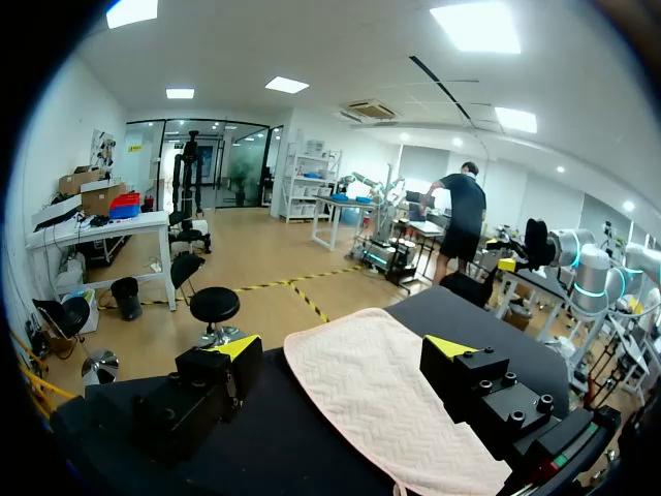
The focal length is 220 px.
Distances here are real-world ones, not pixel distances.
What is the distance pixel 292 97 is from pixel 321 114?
0.821m

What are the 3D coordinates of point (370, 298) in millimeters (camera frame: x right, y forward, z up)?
(302, 2096, -413)

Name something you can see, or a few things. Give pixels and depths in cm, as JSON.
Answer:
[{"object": "towel", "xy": [383, 403], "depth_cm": 30.8}]

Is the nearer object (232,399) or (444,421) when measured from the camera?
(232,399)

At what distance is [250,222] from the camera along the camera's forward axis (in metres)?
3.683

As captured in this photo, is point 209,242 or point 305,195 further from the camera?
point 305,195

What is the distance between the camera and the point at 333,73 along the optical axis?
2.039m

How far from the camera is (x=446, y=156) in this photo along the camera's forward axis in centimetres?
396.8

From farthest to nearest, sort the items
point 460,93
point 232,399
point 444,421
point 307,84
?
1. point 307,84
2. point 460,93
3. point 444,421
4. point 232,399

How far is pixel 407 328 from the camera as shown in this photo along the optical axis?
542 millimetres

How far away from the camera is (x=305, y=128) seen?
3613 mm

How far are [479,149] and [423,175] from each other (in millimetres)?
1565

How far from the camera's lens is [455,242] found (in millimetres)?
1834

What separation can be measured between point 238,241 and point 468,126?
152.82 inches

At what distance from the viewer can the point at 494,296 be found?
82.50 inches

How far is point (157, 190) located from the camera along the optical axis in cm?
323.0

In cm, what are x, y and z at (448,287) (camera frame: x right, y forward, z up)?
(97.0, 176.0, -28.4)

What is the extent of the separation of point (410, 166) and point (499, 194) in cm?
216.7
